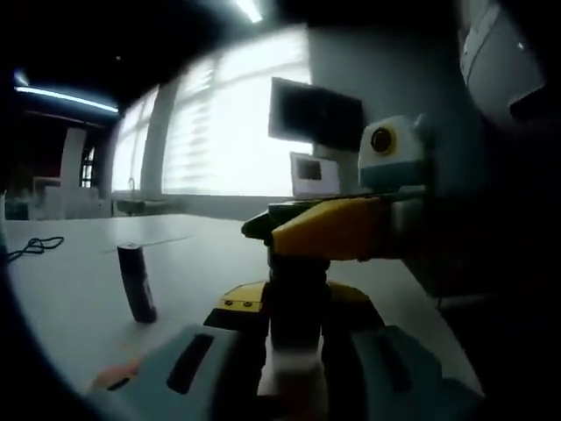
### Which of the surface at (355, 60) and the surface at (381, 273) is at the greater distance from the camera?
the surface at (355, 60)

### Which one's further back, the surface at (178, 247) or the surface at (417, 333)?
the surface at (178, 247)

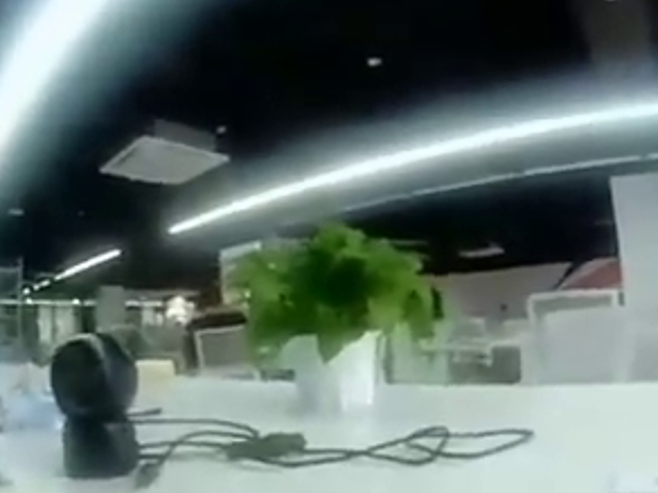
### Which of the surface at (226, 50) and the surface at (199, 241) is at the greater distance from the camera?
the surface at (199, 241)

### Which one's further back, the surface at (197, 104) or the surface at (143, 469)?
the surface at (197, 104)

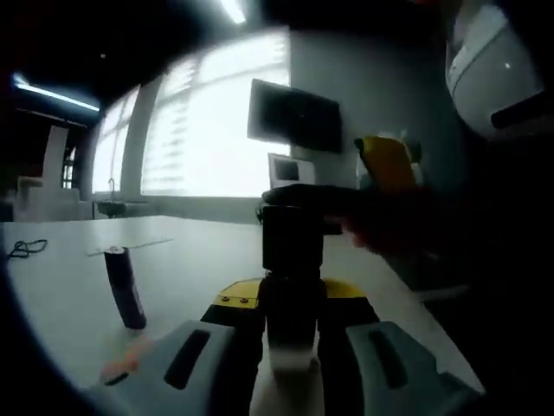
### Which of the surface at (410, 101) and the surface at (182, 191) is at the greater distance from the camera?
the surface at (182, 191)

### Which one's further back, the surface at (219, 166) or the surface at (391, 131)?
the surface at (219, 166)

